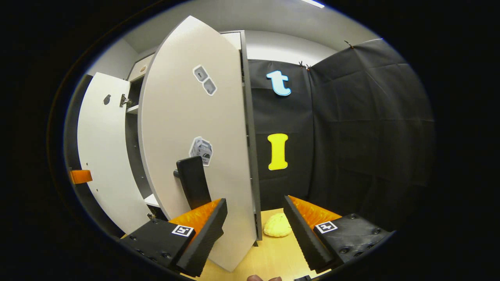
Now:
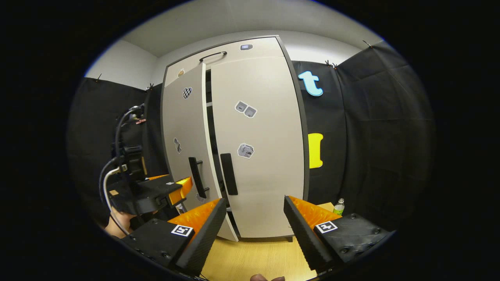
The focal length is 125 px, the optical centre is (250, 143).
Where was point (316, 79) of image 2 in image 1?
[285, 78]
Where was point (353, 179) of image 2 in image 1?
[321, 181]
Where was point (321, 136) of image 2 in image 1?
[285, 136]
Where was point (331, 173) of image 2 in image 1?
[297, 175]
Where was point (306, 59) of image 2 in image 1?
[277, 59]
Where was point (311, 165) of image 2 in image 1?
[273, 167]
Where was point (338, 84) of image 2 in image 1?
[309, 85]
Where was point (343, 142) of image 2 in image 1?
[310, 143]
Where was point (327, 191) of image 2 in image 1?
[294, 193]
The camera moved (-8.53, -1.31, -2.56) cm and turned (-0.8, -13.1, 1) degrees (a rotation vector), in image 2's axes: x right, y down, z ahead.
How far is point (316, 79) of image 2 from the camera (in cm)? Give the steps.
Match in image 1: (285, 78)
Lens distortion: too large to triangulate
Depth ≈ 86.7 cm
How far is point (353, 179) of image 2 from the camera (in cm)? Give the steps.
Match in image 1: (321, 181)
Lens distortion: too large to triangulate
Depth ≈ 79.2 cm
